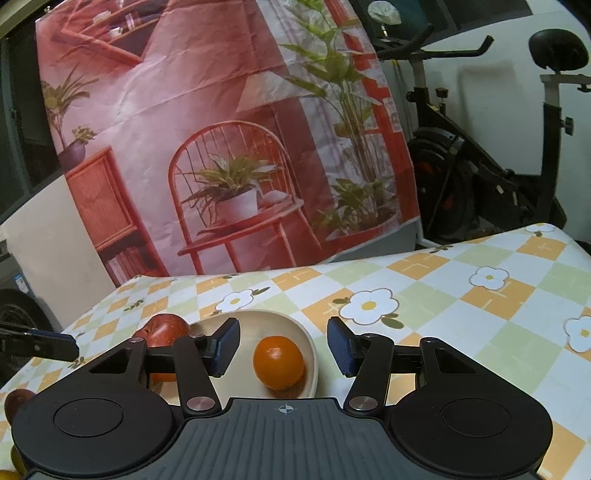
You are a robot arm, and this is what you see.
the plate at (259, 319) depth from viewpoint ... 24.8 cm
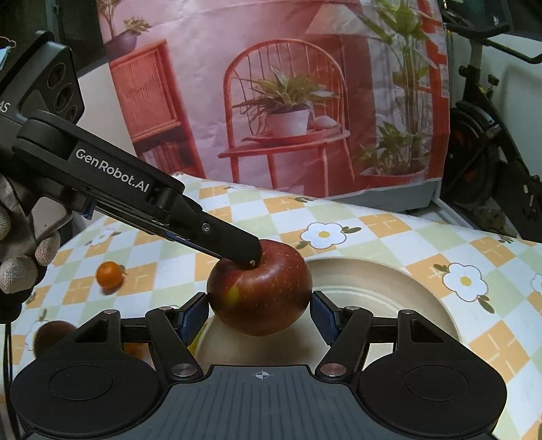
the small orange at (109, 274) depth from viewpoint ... 27.6 cm
